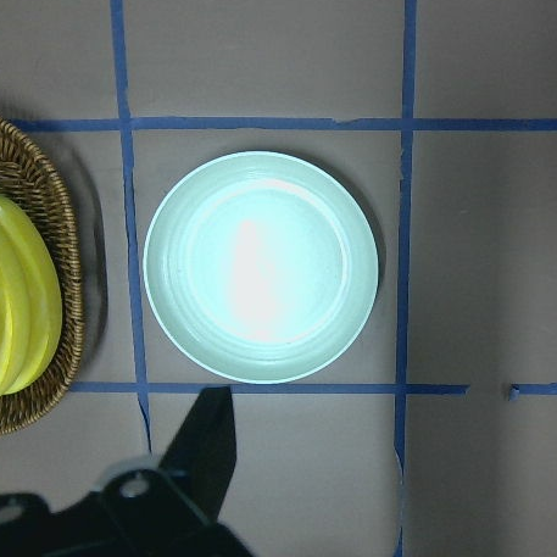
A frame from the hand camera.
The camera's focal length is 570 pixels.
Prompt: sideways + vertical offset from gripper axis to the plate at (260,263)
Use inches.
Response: Left 4.3in and down 1.3in

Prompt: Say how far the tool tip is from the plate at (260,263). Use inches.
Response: Approx. 13.9in

